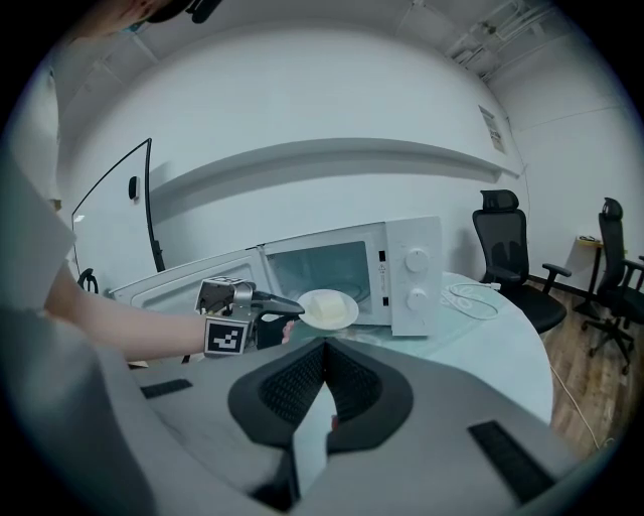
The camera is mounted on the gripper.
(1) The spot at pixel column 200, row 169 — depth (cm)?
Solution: 60.8
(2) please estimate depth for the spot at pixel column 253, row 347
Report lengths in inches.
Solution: 7.8
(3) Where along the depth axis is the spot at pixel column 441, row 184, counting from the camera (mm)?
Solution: 889
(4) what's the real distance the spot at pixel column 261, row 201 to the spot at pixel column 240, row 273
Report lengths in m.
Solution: 0.571
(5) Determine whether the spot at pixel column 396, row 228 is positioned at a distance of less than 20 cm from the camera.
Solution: No.
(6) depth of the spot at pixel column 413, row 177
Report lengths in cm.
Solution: 85.9
